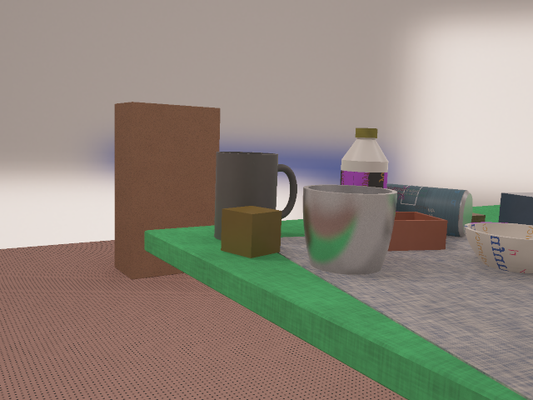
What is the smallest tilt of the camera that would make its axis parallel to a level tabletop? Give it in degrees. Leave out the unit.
7
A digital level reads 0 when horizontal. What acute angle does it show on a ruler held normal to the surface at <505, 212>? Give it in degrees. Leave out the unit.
0
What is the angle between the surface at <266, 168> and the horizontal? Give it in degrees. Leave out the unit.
90
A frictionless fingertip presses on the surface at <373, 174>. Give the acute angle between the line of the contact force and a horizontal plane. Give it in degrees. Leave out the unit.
0
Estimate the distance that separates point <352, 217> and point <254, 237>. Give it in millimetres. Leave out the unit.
118
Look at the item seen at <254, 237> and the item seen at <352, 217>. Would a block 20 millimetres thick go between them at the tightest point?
yes
